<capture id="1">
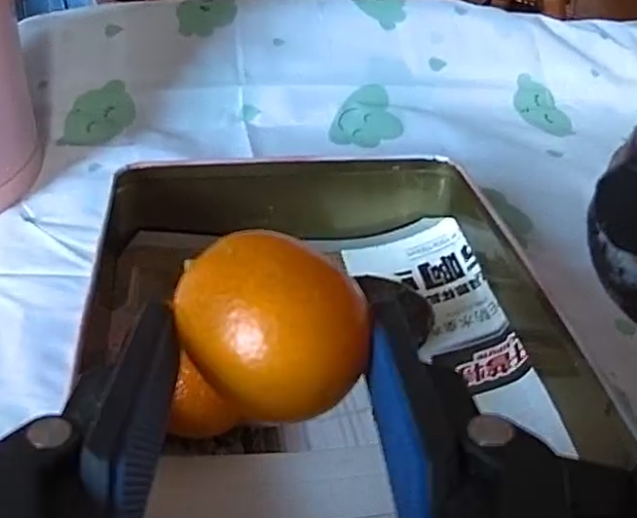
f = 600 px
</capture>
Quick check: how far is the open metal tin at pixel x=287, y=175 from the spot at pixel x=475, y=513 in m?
0.196 metres

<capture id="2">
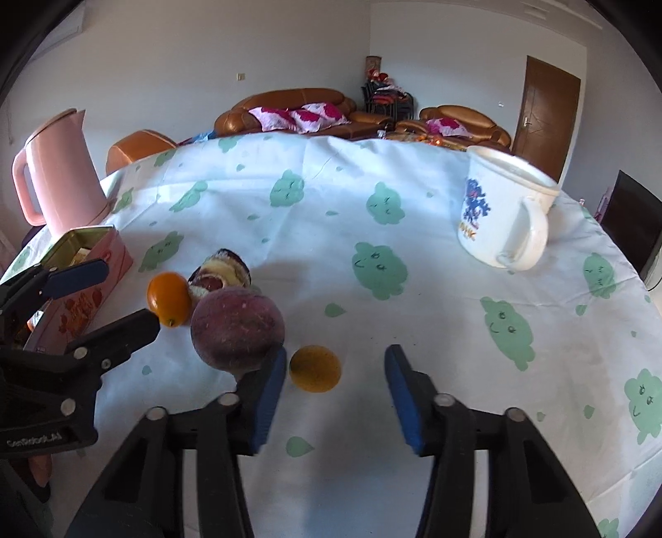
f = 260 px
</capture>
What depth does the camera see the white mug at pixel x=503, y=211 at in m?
0.171 metres

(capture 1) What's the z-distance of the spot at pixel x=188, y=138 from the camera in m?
0.351 metres

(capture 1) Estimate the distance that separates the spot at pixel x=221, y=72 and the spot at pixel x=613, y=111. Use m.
0.315 metres

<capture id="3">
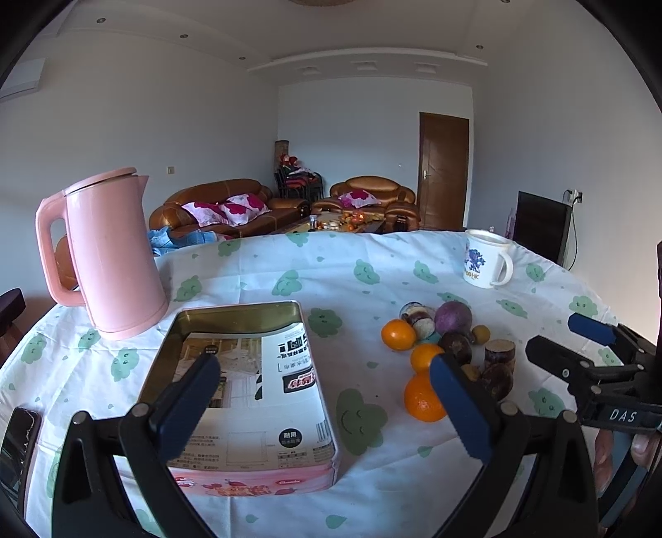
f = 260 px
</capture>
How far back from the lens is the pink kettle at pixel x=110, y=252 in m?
0.240 metres

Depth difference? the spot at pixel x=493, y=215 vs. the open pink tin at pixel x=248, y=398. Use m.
2.471 metres

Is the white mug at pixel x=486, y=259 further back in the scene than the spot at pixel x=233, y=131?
Nope

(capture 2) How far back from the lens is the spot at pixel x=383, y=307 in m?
0.173 metres

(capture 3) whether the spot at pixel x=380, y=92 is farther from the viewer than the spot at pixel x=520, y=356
Yep

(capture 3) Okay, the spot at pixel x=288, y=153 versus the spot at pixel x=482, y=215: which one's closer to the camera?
The spot at pixel x=482, y=215

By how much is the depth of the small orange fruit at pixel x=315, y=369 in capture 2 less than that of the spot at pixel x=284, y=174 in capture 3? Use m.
3.833 metres

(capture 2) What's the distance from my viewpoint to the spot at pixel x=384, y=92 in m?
2.926 metres

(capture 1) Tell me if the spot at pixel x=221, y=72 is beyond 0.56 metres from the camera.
Nope

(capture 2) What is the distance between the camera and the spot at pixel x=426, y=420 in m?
0.066 metres

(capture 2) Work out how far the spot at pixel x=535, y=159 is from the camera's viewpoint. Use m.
2.488 metres

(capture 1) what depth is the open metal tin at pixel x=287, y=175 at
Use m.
0.254 metres

